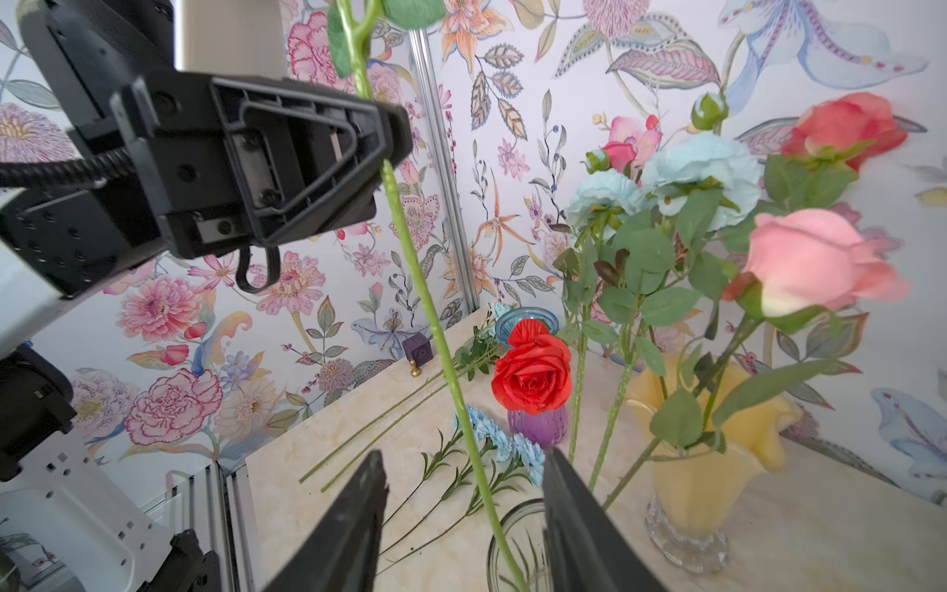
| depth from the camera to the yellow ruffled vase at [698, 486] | 0.337 m |
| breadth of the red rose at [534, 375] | 0.068 m |
